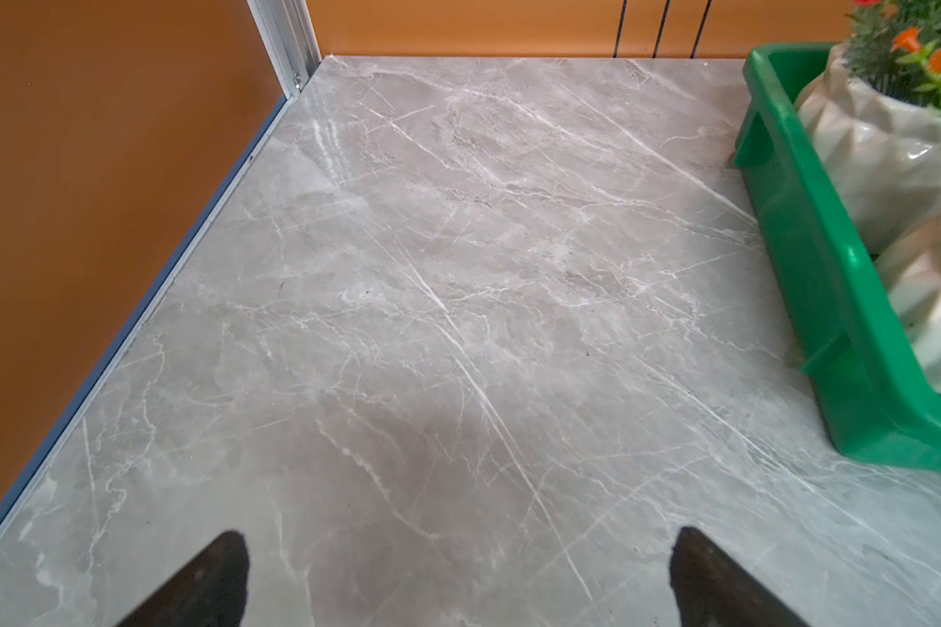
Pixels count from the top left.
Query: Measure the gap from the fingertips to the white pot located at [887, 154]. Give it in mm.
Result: Close to 261 mm.
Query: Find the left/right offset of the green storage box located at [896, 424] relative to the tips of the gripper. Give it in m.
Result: Estimate: 0.150 m to the right.
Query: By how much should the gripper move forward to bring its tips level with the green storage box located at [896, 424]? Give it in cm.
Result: 5.5 cm or so.
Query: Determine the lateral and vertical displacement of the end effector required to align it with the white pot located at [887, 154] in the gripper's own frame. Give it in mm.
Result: Move 203 mm to the right and 54 mm up.
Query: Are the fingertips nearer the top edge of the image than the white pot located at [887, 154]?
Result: No.
